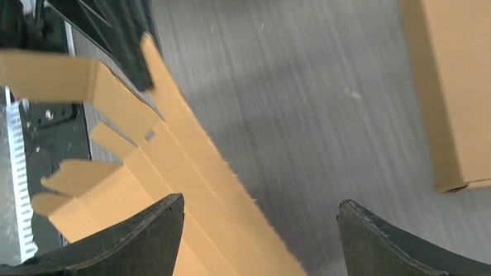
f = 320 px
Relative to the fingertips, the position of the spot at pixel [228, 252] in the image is lower.
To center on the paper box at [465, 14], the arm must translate right.
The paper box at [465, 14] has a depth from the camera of 34.0 centimetres.
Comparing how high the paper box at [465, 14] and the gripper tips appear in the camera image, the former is higher.
